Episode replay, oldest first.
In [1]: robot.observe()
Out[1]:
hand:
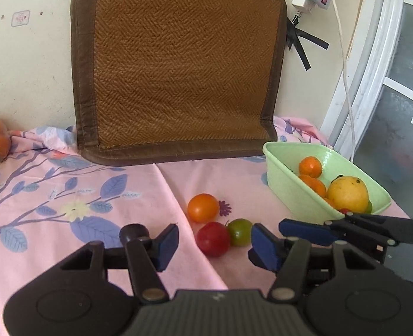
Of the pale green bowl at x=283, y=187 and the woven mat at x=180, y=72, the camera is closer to the pale green bowl.
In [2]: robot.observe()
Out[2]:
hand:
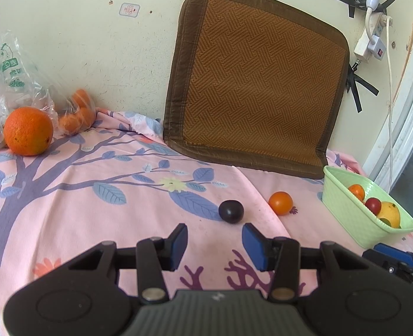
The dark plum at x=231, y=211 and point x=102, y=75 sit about 32.5 centimeters from each other.
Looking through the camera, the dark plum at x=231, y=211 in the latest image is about 21.4 centimeters away.
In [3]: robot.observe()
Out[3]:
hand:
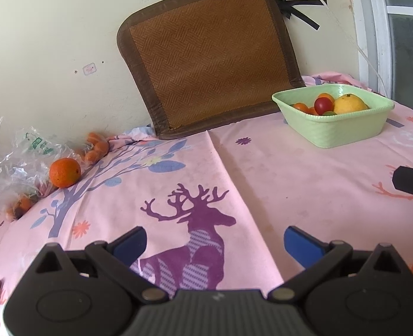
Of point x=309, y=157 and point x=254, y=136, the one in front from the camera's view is point x=309, y=157.
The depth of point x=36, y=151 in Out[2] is 21.0 centimeters.
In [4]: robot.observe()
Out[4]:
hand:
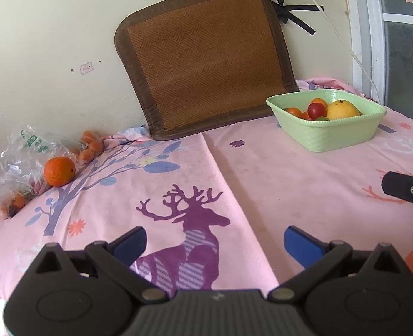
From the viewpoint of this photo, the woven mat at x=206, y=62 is 46.9 centimeters away.
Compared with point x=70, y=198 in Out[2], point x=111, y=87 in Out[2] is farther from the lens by 17.5 centimeters.
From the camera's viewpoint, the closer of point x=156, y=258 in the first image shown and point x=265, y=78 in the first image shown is point x=156, y=258 in the first image shown.
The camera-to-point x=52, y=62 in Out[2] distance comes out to 29.5 centimeters.
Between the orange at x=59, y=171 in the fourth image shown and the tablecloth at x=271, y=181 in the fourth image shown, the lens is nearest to the tablecloth.
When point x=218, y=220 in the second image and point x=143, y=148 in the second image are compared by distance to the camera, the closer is point x=218, y=220 in the second image.
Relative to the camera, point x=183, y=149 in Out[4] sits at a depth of 39.0 centimeters.
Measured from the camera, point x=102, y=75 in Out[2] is 33.9 centimeters away.
